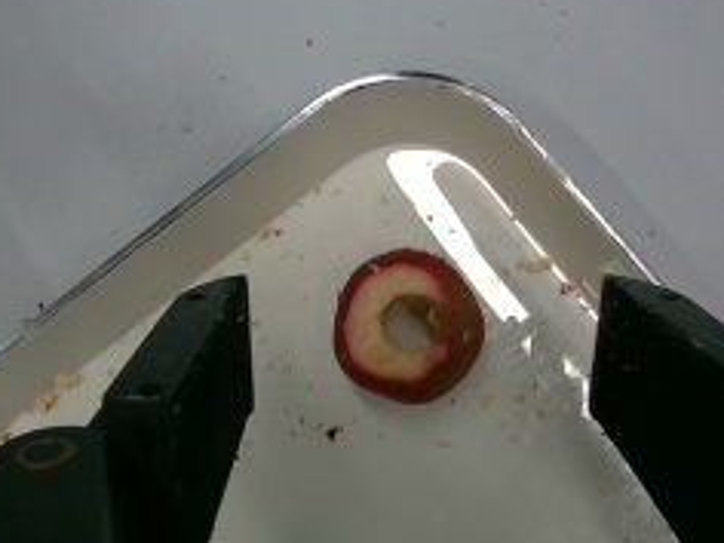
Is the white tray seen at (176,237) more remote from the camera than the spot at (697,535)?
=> Yes.
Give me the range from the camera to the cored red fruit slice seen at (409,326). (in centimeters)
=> 12 cm.
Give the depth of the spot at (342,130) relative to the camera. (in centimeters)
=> 14 cm.
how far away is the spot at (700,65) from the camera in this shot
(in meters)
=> 0.14 m.
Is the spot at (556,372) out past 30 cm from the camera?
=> No.
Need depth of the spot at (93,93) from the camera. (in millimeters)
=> 162 mm.
